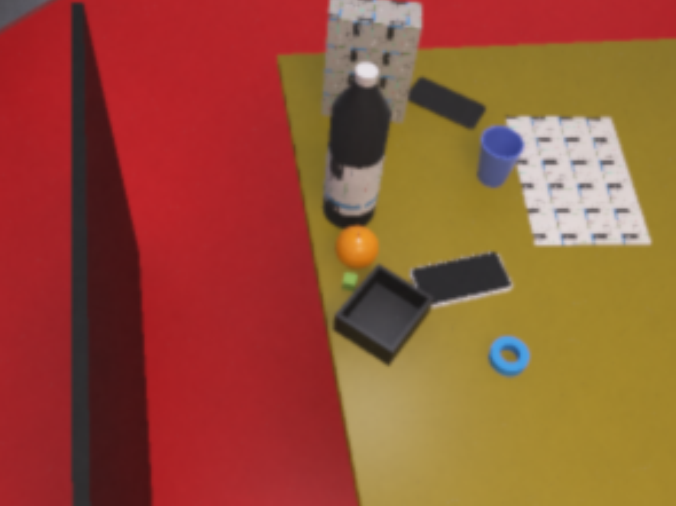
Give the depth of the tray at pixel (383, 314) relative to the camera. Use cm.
129
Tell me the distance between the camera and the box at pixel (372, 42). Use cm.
138
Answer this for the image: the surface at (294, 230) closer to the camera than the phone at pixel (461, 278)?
No.
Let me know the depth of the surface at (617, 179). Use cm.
149
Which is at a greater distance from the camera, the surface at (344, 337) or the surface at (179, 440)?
surface at (179, 440)
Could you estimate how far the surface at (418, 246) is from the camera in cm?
137
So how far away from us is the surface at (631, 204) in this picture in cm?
146
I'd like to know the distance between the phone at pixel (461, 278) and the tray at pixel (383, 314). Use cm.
15
